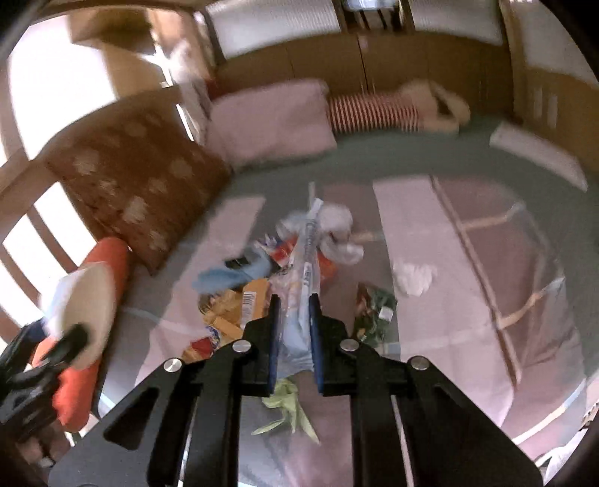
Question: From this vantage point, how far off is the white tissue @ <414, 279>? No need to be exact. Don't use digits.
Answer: twenty-eight centimetres

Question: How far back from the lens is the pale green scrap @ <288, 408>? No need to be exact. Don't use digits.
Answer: nineteen centimetres

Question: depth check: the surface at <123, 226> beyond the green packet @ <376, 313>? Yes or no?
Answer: yes

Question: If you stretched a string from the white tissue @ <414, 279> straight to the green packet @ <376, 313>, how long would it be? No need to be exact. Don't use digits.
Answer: eight centimetres

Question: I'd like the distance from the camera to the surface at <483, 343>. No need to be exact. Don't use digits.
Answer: twenty centimetres

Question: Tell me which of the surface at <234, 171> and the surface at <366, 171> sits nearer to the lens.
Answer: the surface at <366, 171>

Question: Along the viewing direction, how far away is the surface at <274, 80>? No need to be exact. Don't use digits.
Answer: one hundred four centimetres

